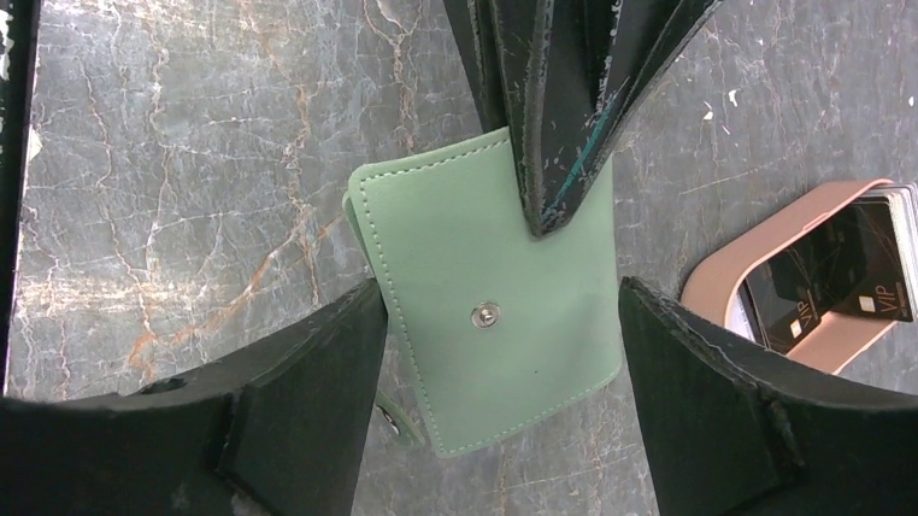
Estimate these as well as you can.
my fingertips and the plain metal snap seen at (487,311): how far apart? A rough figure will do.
About 0.01 m.
